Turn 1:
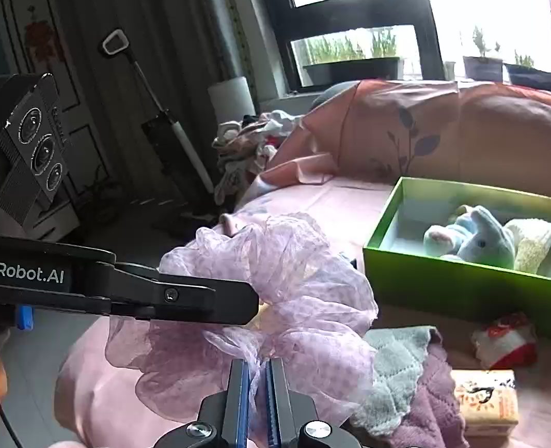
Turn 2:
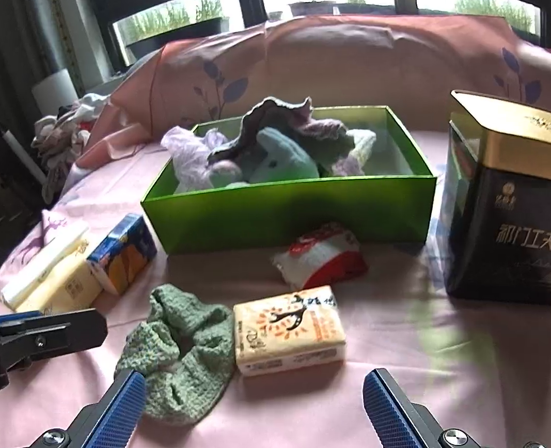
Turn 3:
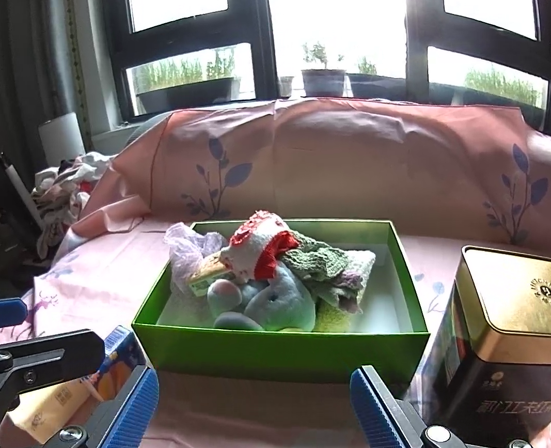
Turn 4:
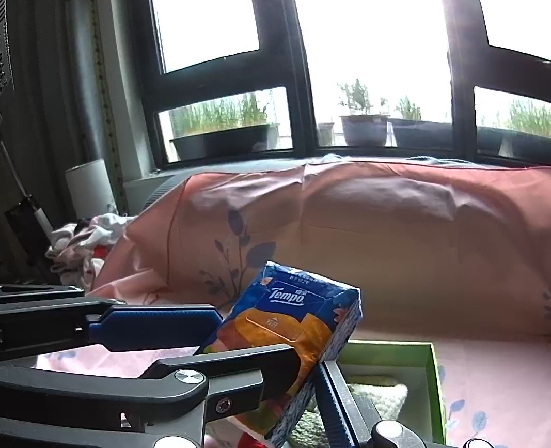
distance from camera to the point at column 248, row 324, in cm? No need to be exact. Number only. 12
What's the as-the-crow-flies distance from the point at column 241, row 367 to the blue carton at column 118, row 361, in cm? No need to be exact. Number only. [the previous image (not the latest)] 12
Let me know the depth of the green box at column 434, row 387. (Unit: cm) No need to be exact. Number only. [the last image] 24
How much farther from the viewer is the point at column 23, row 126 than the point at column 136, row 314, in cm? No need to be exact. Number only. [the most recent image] 109
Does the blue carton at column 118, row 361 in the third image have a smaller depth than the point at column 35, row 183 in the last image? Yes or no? yes
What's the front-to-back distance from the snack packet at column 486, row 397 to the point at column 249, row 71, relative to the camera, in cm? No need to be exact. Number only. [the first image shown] 120
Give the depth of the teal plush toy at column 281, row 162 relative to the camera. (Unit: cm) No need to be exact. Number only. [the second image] 28
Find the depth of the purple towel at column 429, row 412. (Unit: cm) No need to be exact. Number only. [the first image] 17
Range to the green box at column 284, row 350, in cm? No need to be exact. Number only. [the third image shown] 25
